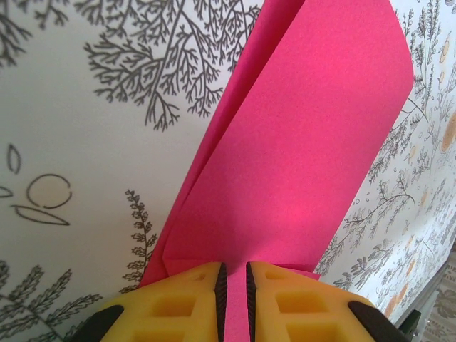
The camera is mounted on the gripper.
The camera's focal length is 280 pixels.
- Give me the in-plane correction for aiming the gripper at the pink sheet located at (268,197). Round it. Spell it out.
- Right: one centimetre; up: two centimetres.
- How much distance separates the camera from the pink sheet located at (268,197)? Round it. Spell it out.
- Ten centimetres.
